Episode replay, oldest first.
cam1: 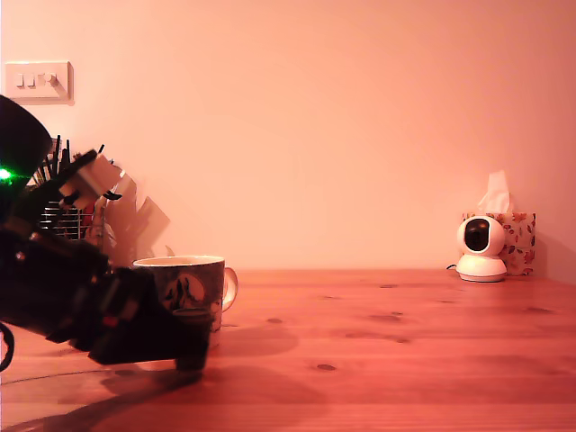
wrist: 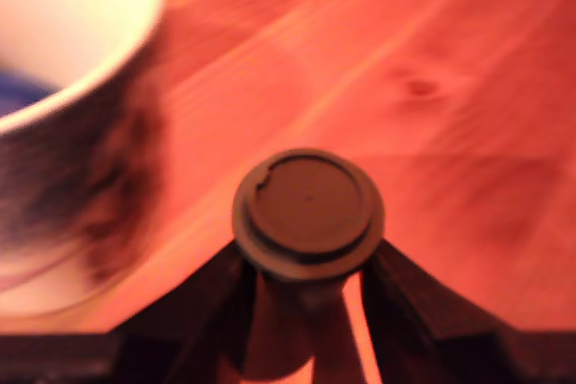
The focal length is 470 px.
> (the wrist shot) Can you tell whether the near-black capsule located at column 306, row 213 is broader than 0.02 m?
yes
